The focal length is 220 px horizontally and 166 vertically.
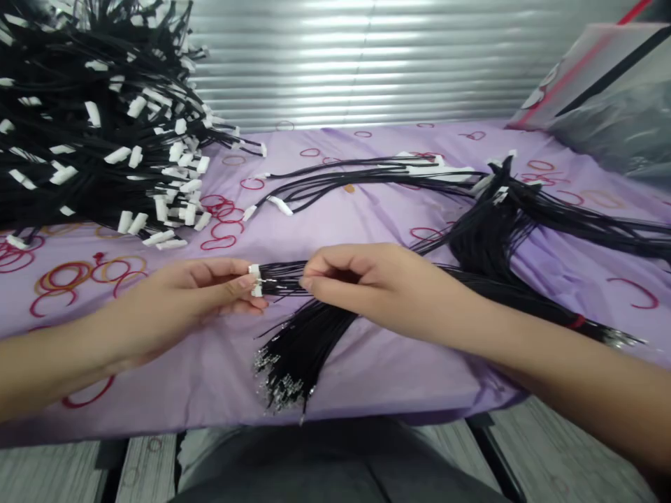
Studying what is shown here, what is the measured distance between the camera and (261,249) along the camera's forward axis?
0.235 meters

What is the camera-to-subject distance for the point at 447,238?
28.4 centimetres

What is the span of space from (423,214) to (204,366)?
0.321 m

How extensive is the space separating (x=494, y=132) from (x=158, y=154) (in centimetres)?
63.1

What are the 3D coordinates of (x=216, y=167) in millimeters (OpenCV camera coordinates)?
(-203, -193, 341)

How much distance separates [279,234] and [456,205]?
245 mm

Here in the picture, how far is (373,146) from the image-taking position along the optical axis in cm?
44.6

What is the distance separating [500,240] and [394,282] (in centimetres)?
22.5

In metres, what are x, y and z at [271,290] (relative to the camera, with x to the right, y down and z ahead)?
(-0.050, 0.041, 0.166)

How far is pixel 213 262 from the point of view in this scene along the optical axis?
0.150 m

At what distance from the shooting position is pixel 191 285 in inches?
5.12

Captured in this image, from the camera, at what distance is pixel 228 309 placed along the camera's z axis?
16.8cm

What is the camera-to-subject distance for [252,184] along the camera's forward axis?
31.7cm

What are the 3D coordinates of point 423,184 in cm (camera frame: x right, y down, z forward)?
(12.4, -13.4, 37.3)

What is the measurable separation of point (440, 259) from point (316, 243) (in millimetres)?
136

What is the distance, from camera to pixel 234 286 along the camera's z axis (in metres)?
0.145

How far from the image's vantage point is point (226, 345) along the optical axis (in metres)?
0.161

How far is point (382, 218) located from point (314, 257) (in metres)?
0.173
